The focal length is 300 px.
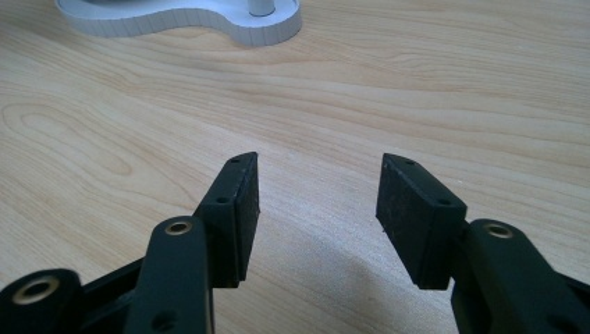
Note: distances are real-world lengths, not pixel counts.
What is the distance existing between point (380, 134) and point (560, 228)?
3.42 inches

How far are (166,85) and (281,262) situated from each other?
14.8 centimetres

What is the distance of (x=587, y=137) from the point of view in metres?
0.154

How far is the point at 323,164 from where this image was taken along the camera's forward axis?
155 millimetres

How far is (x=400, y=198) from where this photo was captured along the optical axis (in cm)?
8.7

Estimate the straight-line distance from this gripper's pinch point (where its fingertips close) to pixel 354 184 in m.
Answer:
0.040

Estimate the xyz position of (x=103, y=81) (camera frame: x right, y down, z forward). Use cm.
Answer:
(-13.5, -6.1, 21.3)

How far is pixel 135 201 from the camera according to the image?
149 millimetres

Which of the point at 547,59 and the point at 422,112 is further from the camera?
the point at 547,59

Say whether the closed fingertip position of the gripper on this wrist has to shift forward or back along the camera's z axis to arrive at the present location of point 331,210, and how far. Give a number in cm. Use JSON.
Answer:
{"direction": "forward", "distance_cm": 2.6}

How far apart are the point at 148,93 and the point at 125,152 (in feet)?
0.168

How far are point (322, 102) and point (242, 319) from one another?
12.4cm

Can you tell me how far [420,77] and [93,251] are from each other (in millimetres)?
202

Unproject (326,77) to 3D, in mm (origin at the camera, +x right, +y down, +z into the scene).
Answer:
(21, -58, 197)

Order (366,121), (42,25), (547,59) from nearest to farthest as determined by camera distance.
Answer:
(366,121)
(547,59)
(42,25)

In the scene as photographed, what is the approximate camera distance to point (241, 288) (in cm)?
12.0

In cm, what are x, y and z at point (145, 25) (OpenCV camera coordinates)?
(-12.1, -11.5, 24.5)

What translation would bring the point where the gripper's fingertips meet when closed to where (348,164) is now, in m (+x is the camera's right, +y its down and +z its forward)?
(0.019, -0.007, 0.041)

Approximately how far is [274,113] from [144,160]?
7.8 centimetres

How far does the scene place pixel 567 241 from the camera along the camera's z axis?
4.82 inches

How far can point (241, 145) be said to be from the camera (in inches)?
6.57

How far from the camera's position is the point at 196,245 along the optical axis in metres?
0.063

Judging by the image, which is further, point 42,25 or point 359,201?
point 42,25

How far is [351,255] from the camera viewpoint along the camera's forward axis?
12.6 cm

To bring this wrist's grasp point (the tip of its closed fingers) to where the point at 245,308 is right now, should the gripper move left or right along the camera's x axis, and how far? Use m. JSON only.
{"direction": "left", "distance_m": 0.028}

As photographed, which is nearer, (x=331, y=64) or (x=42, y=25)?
(x=331, y=64)

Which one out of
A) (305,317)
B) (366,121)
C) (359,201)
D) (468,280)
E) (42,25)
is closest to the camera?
(468,280)
